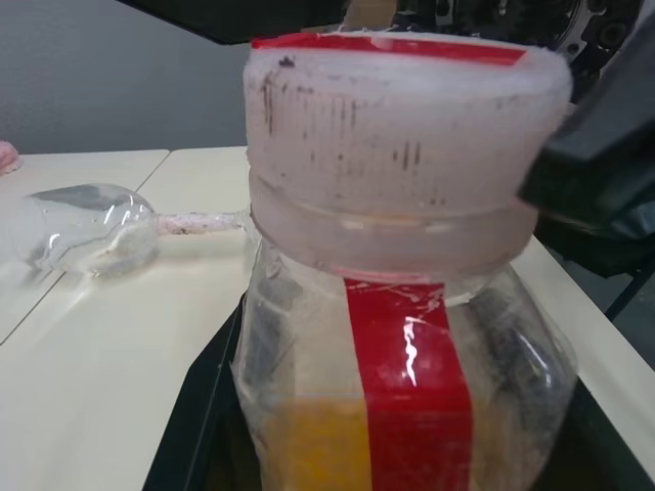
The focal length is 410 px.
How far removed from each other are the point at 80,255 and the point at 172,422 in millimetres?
295

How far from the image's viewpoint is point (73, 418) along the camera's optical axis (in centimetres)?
21.2

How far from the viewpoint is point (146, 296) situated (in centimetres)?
29.7

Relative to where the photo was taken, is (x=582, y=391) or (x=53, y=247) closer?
(x=582, y=391)

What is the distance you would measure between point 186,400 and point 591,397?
2.52 inches

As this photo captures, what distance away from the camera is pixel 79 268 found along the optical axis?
311 mm

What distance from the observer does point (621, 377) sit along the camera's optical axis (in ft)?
0.748

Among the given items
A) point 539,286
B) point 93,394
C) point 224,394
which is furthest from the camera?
point 539,286

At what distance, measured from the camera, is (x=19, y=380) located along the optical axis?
0.236 m

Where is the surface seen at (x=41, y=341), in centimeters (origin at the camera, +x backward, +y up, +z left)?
(-26.2, -6.2, 18.7)

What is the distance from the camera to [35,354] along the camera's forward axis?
253 mm

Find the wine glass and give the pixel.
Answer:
(87, 231)

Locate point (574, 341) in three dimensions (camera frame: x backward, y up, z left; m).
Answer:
(-0.252, -0.059, -0.156)

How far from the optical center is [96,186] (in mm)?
307

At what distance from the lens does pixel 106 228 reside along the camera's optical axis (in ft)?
0.979

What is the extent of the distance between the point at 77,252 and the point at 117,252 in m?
0.028

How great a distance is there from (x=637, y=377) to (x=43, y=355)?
356 millimetres

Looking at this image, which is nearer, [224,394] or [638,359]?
[224,394]
